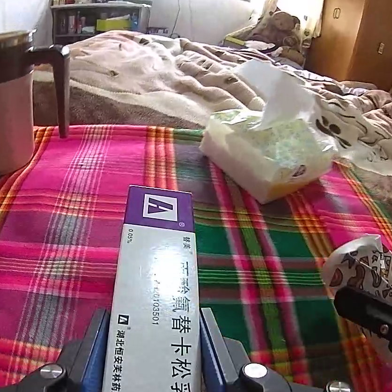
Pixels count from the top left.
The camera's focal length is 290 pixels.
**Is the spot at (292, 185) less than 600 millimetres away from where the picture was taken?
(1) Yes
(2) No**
1

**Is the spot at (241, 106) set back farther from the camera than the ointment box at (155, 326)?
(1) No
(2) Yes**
2

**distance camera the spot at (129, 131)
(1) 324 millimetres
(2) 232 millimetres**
1

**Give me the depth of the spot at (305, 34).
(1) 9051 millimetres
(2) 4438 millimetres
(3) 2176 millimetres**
3

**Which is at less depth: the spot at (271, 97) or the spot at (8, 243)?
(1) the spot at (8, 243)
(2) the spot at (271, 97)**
1

